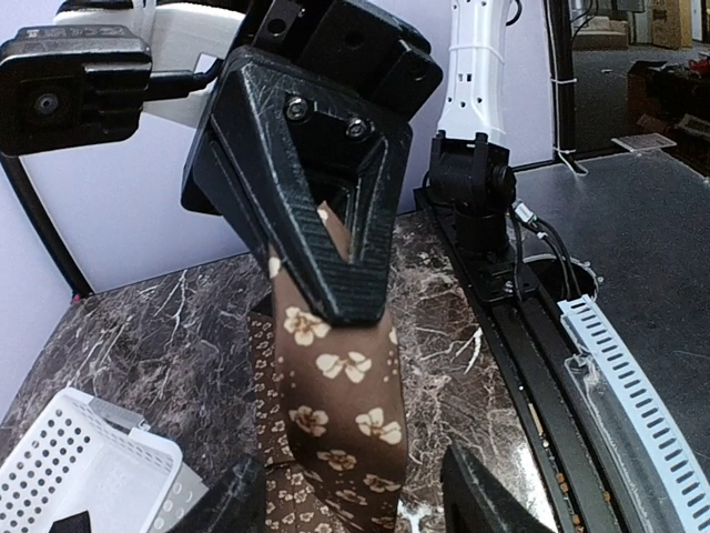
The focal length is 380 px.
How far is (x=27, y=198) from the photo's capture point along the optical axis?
0.570m

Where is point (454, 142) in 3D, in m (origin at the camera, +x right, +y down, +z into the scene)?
(0.112, -0.129, 0.368)

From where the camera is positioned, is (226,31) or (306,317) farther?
(226,31)

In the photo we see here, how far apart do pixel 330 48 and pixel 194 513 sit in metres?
0.134

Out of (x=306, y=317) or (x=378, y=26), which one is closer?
(x=306, y=317)

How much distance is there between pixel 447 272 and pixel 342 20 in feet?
1.221

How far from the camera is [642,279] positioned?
13.31 inches

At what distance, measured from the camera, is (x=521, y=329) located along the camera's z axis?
0.347 metres

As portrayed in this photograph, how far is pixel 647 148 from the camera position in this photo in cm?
57.6

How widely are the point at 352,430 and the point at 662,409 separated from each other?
0.307 m

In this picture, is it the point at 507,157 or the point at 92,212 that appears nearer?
the point at 507,157

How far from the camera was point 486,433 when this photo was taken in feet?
0.891

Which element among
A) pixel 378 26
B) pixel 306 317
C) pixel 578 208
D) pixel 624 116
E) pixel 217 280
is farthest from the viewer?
pixel 624 116

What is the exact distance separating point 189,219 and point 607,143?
0.838 meters

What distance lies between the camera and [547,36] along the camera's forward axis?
1.574 feet

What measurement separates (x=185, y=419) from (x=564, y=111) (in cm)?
71.7

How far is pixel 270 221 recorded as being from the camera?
0.094 m

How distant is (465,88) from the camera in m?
0.345

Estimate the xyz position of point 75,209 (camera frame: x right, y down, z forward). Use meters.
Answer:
(-0.539, -0.118, 0.624)

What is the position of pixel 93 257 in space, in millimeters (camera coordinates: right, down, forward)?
(-534, -24, 687)

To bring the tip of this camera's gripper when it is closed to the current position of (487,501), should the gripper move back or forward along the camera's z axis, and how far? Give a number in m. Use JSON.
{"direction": "back", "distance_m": 0.029}

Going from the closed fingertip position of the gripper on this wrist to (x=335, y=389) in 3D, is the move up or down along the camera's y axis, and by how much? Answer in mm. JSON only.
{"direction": "up", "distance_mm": 27}

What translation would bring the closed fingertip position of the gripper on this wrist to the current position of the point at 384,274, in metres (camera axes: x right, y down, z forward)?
(0.008, -0.052, 0.006)

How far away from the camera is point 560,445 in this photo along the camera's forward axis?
0.240 meters

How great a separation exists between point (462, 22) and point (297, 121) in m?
0.337

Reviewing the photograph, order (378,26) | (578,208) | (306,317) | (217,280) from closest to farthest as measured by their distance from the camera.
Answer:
1. (306,317)
2. (378,26)
3. (578,208)
4. (217,280)

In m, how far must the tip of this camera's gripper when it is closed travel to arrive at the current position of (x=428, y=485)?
0.201
